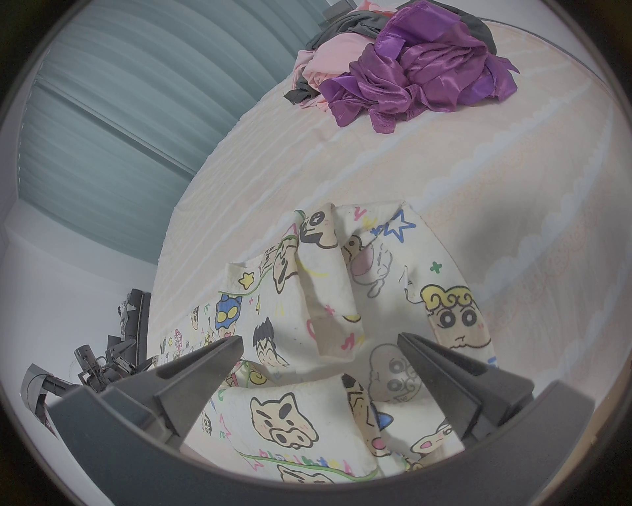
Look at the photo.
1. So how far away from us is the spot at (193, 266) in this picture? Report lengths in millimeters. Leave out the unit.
354
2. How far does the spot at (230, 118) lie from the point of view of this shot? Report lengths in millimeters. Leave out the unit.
996
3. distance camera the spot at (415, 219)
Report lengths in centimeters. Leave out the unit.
10.6
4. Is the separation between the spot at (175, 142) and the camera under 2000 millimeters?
Yes.
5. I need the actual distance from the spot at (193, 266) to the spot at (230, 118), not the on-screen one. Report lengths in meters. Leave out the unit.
1.280
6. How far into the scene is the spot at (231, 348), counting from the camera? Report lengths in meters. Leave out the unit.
0.077
